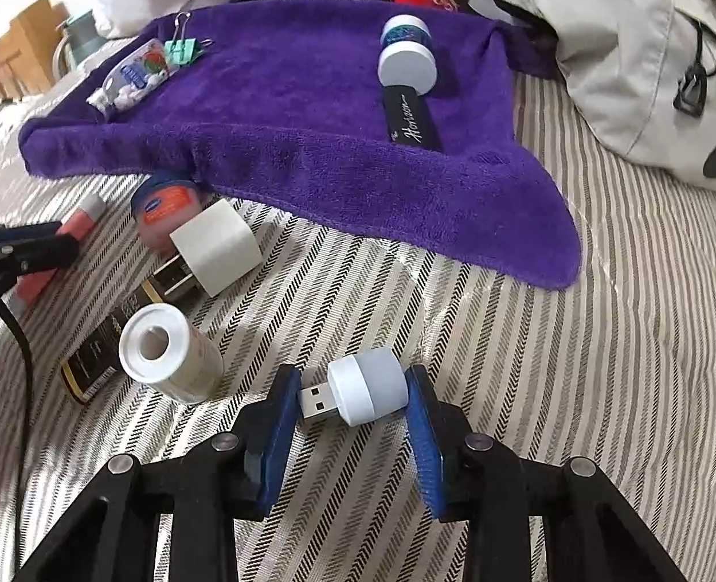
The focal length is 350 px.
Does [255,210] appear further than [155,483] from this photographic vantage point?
Yes

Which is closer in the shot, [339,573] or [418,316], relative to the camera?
[339,573]

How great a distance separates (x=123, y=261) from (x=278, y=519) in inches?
5.58

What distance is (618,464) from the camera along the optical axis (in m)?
0.105

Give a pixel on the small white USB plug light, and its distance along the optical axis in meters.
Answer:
(363, 393), 0.104 meters

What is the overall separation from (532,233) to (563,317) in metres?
0.040

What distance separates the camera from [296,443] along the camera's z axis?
115 millimetres

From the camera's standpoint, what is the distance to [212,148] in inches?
5.72

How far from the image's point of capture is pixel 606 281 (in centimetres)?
14.6

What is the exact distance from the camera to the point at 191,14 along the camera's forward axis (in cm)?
24.9

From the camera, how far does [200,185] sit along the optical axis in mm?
166

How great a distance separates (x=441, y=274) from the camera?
0.146 metres

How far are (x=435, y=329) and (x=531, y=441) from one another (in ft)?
0.194

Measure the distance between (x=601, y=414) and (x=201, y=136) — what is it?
0.216m

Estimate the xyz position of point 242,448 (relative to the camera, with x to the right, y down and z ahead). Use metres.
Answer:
(-0.028, 0.038, 0.076)

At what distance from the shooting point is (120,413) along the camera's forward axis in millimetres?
116

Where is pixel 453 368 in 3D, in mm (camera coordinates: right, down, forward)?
(36, 29, 128)

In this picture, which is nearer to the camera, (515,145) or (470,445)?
(470,445)
